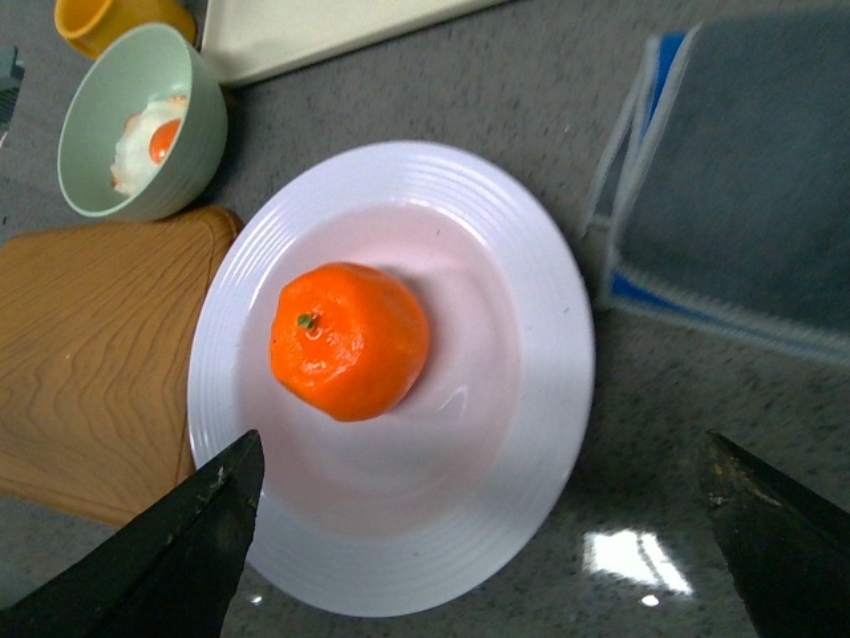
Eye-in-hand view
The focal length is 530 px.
If the camera were pointing due north, would the orange at [349, 326] be west or east of the fried egg at [149, 133]?
East.
Coming at the orange at [349, 326] from the side opposite the fried egg at [149, 133]: is that the right or left in the camera image?
Right.
